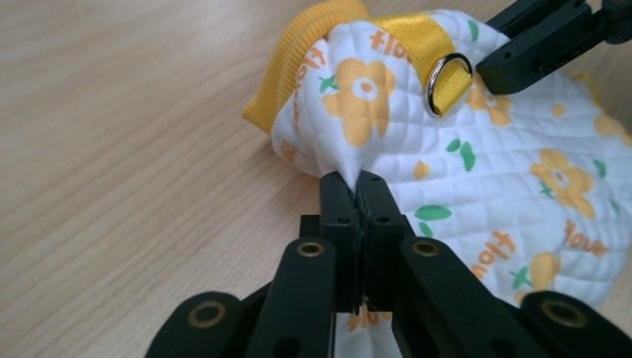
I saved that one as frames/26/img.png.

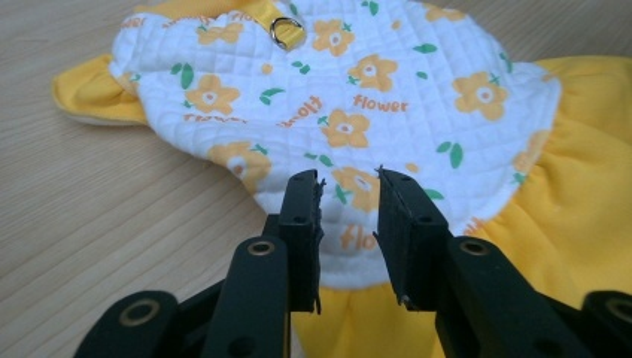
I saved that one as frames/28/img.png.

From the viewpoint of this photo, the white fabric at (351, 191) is 12 centimeters away.
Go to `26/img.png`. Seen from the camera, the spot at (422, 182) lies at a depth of 11 centimeters.
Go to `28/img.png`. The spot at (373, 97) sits 18 centimeters from the camera.
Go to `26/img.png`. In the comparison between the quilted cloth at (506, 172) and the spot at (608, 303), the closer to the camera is the quilted cloth at (506, 172).
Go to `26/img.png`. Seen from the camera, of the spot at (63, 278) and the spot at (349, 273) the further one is the spot at (63, 278).
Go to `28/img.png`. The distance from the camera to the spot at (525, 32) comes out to 24 centimeters.
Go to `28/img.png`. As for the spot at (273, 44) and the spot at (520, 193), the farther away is the spot at (273, 44).
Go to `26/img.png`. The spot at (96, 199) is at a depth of 16 centimeters.
